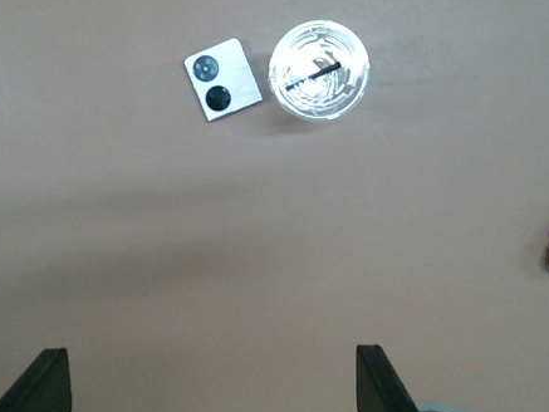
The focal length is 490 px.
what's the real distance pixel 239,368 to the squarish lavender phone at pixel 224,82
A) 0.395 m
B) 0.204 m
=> A
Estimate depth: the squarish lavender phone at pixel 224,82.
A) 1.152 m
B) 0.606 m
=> B
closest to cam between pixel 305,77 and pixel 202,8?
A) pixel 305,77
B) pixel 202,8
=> A
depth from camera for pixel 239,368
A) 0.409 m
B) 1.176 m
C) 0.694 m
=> C
